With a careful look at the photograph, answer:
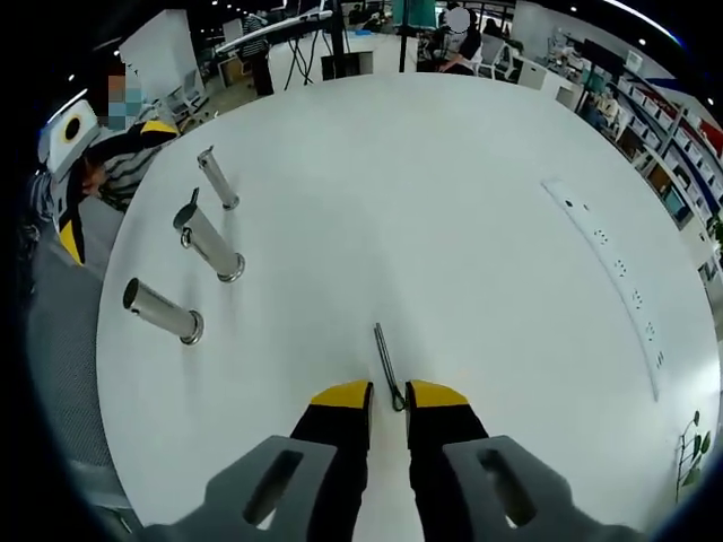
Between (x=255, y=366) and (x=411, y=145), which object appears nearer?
(x=255, y=366)

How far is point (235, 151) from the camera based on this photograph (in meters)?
0.246

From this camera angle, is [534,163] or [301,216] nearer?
[301,216]

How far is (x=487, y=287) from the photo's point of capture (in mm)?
151

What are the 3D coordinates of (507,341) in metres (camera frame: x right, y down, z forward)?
(0.084, 0.042, 0.133)

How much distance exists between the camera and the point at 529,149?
0.814 feet

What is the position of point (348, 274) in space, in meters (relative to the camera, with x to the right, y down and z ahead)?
(-0.018, -0.001, 0.156)

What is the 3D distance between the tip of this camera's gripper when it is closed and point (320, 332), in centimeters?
4.8

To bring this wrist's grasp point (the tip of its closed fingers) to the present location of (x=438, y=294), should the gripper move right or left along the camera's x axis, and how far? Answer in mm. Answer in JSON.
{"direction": "right", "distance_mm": 36}

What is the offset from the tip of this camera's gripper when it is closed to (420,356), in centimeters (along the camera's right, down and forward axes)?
(2.2, -1.6, 0.5)

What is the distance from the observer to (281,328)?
0.139m

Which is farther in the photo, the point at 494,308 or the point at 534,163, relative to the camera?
the point at 534,163

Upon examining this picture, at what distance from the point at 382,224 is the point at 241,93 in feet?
14.383

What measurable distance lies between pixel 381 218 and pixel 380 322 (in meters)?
0.081

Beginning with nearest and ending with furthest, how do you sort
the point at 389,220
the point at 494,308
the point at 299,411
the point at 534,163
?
1. the point at 299,411
2. the point at 494,308
3. the point at 389,220
4. the point at 534,163

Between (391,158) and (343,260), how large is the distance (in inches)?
4.97

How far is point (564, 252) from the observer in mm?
165

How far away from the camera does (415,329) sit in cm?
13.8

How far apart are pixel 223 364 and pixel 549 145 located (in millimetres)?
488

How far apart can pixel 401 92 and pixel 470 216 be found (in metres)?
0.315

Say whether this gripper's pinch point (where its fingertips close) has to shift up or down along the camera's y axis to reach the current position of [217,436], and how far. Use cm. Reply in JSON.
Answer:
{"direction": "down", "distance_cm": 4.1}

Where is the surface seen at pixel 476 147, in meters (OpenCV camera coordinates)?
(0.119, -0.153, 0.237)

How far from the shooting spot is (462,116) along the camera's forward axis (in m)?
0.282

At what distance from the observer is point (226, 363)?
12.7 cm

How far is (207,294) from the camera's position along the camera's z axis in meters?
0.150

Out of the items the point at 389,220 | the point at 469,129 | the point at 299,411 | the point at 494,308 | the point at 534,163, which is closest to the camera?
the point at 299,411

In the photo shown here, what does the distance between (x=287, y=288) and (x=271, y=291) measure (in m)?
0.012
